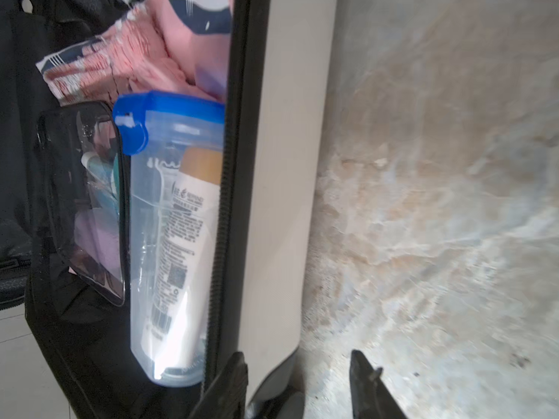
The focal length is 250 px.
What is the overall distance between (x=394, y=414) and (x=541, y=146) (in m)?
0.144

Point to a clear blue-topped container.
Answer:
(174,233)

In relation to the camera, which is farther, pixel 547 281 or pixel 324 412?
pixel 324 412

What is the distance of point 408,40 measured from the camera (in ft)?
0.524

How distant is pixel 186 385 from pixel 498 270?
191mm

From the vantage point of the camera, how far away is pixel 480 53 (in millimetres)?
138

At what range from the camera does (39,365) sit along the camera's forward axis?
1.621 feet

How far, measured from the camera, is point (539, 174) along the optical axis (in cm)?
12.3

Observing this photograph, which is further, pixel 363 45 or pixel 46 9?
pixel 46 9

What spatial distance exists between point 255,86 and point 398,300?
15.3 cm

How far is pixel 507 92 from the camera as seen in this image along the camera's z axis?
13.1 cm

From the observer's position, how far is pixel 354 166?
0.184 metres

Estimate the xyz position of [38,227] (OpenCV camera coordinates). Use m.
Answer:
(-0.278, 0.019, 0.307)

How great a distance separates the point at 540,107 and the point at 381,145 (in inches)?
3.11

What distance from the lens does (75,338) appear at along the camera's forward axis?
0.833ft

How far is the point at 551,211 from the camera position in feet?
0.396

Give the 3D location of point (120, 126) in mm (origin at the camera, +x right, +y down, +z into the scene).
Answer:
(-85, -41, 143)

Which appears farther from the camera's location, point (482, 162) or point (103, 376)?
point (103, 376)
